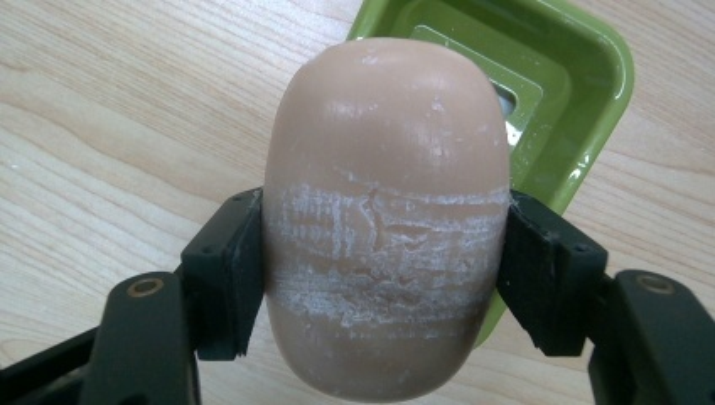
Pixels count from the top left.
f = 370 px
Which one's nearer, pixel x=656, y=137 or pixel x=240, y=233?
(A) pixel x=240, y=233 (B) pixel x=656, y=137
A
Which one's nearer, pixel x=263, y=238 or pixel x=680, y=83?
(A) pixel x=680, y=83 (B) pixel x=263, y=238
B
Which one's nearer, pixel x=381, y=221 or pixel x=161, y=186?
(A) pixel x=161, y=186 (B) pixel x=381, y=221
B
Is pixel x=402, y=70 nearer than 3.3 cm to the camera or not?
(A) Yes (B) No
B
